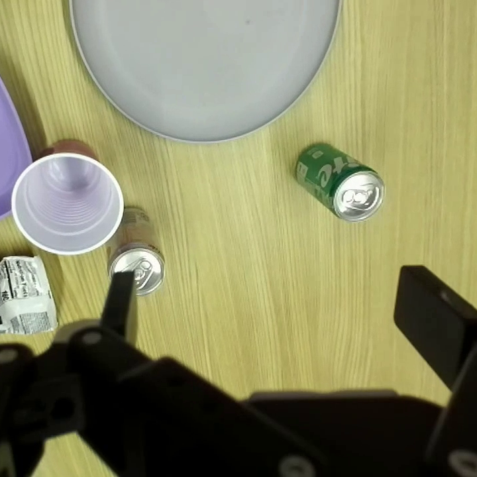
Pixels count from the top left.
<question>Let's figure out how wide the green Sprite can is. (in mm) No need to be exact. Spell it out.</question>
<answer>fifty-three millimetres</answer>
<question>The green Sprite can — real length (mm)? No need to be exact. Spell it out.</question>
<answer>one hundred five millimetres</answer>
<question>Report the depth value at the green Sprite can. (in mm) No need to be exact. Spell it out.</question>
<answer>four hundred sixty-six millimetres</answer>
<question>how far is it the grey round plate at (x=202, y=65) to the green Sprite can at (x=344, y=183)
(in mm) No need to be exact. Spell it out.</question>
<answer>one hundred eighty-five millimetres</answer>
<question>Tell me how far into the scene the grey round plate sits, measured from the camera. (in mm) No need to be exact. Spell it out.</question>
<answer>four hundred ninety-five millimetres</answer>
